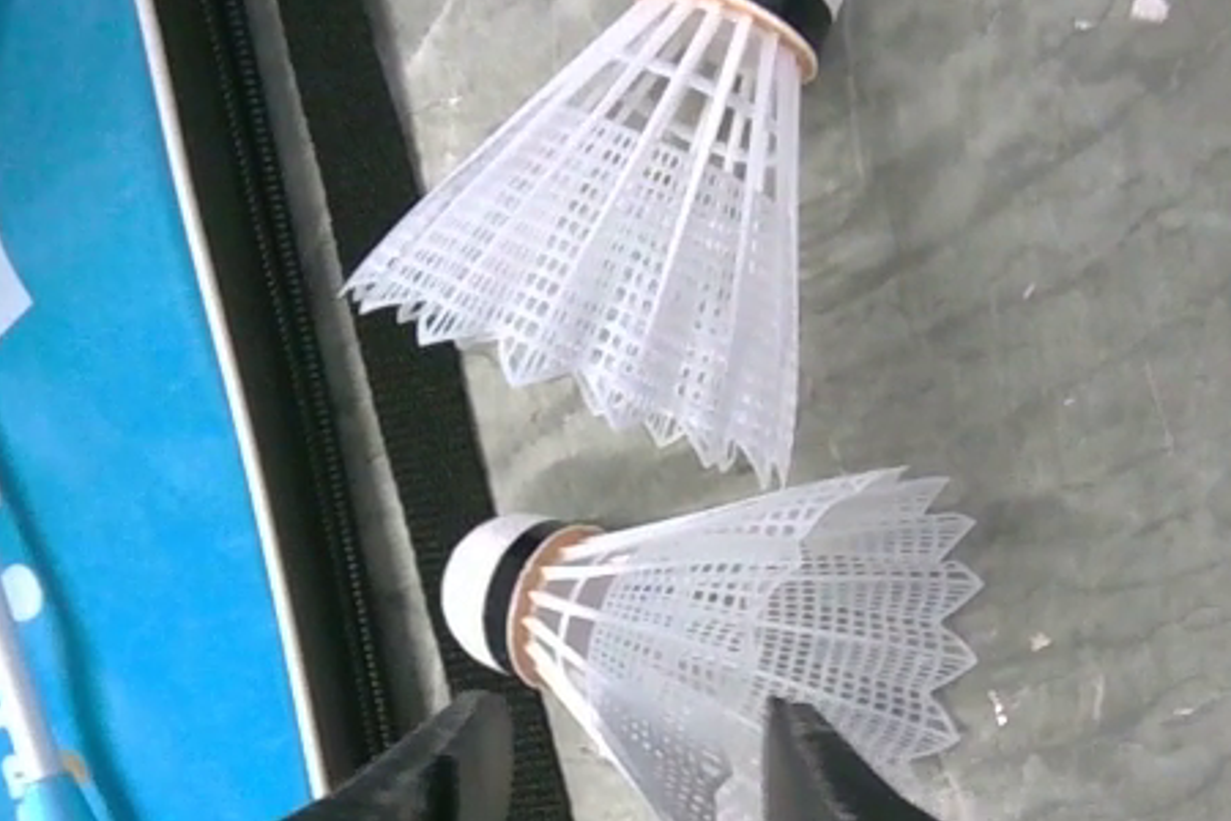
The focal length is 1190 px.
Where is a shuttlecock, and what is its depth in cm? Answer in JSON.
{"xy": [783, 595], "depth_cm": 16.0}
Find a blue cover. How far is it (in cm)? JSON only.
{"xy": [34, 212], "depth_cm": 22.1}
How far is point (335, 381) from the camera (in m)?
0.21
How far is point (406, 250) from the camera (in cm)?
15.0
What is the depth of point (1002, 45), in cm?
16.2
